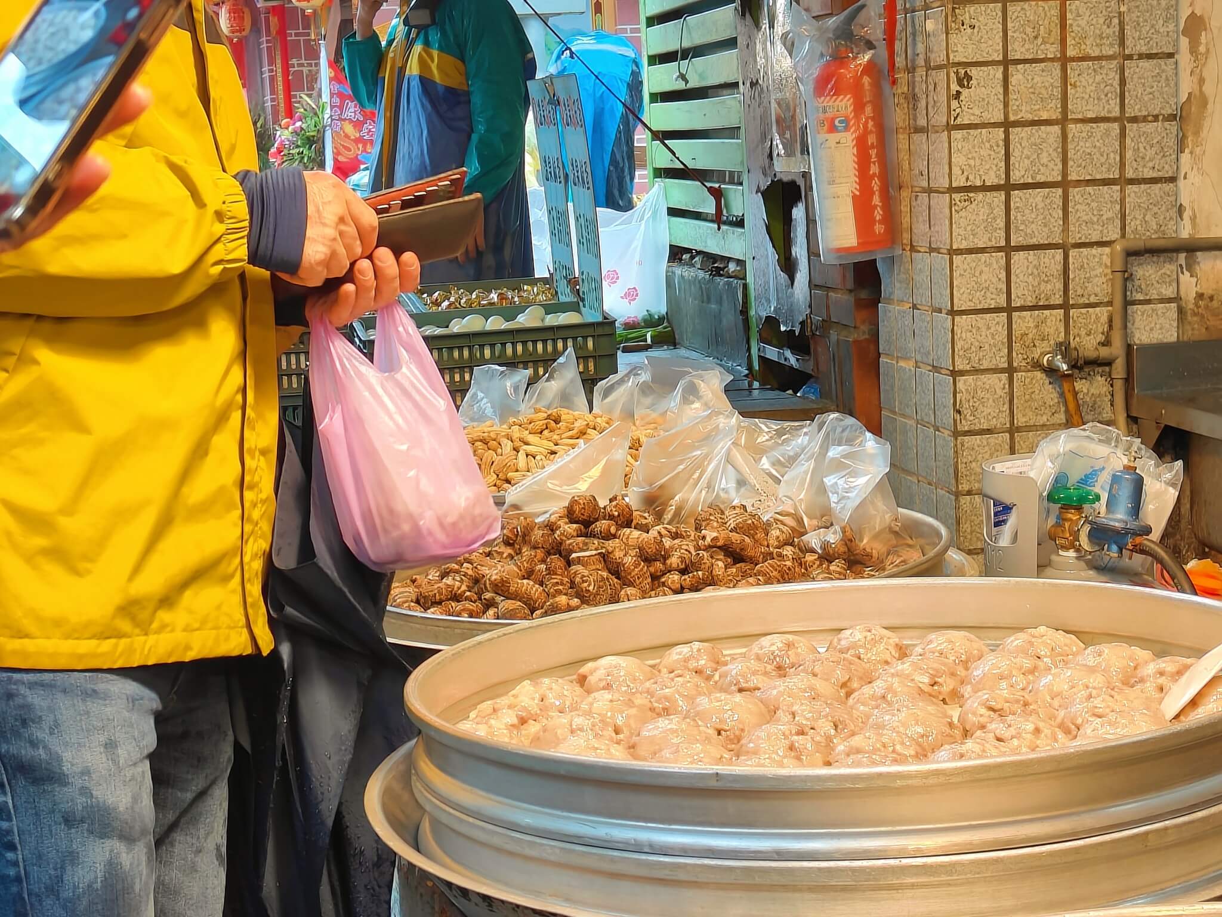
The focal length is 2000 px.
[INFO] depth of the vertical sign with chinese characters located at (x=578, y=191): 468.5 centimeters.
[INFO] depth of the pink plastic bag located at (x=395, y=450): 215.6 centimeters.
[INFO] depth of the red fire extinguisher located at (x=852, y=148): 379.1 centimeters.
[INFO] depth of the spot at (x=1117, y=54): 359.7 centimeters.
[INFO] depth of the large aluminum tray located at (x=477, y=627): 258.7 centimeters.
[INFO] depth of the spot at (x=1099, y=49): 359.3 centimeters.
